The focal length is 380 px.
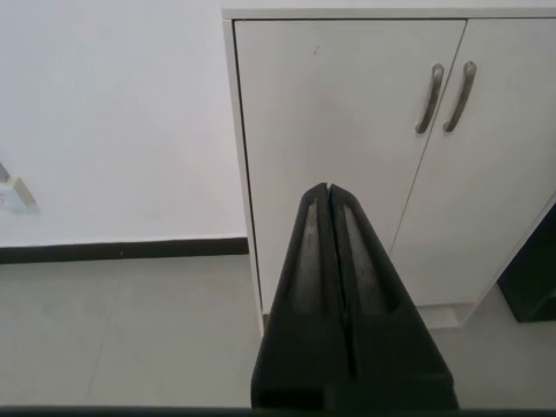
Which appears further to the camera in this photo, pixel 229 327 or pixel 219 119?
pixel 229 327

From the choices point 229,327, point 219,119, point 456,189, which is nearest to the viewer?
point 456,189

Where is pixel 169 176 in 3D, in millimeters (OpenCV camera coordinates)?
(-238, -71, 863)

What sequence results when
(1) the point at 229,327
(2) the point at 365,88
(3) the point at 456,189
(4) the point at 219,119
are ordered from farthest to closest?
(1) the point at 229,327
(4) the point at 219,119
(3) the point at 456,189
(2) the point at 365,88

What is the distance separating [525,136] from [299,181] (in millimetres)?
304

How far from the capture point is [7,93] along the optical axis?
0.714 meters

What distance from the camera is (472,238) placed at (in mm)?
645

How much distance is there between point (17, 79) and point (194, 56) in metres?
0.314

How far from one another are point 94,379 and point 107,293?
8.37 inches

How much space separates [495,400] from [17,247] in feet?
3.971

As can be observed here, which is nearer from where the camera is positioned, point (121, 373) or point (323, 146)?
point (323, 146)

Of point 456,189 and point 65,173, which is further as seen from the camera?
point 65,173

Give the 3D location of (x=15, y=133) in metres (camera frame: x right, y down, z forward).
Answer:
(-0.511, -0.146, 0.774)

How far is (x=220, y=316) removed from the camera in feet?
3.116

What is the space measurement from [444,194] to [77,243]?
35.34 inches

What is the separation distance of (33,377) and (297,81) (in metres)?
0.889

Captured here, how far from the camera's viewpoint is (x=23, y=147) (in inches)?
31.39

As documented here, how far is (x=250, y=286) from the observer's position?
0.999 m

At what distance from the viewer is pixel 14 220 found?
0.949 meters

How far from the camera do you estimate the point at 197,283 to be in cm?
101.0

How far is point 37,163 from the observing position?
0.827 metres

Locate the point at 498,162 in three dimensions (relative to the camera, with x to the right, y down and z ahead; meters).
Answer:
(0.310, -0.064, 0.519)

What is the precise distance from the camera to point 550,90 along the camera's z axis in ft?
1.446
